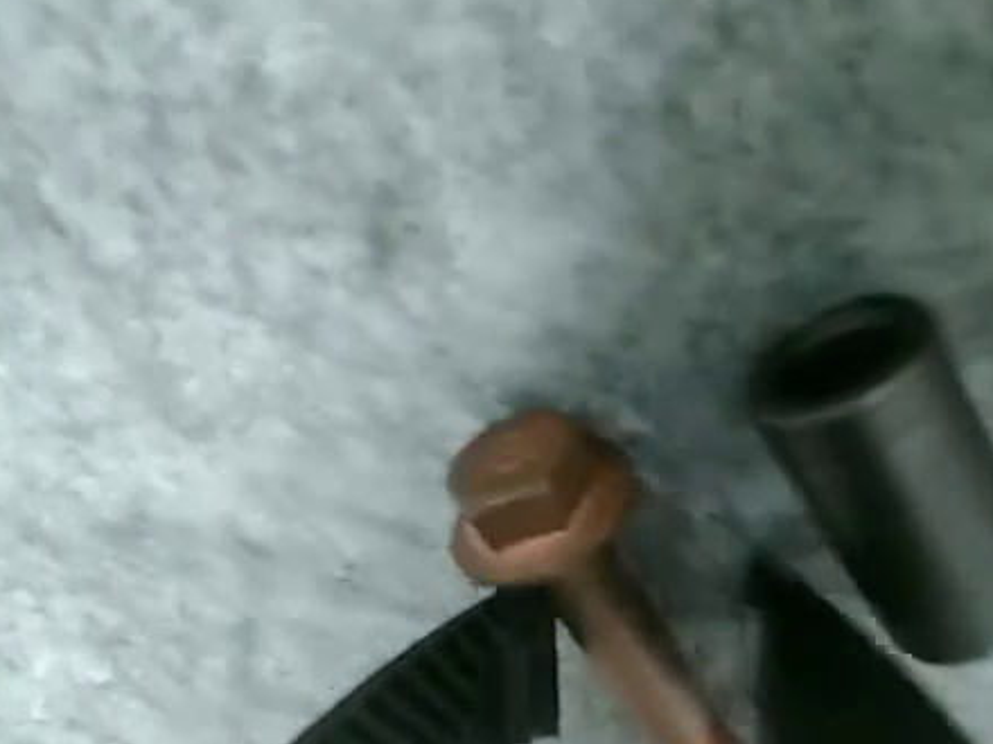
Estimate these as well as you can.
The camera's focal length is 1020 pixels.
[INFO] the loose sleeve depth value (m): 0.090
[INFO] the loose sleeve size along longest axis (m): 0.037
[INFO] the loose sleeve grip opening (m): 0.017
